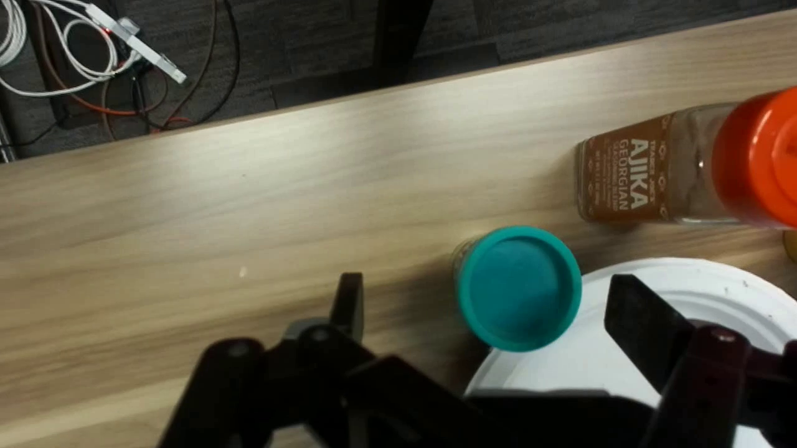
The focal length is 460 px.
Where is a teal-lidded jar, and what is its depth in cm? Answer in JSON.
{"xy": [522, 289], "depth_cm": 18.6}
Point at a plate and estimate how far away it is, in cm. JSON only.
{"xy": [703, 277], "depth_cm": 22.3}
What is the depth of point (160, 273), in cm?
22.2
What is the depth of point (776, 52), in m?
0.246
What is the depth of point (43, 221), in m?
0.217
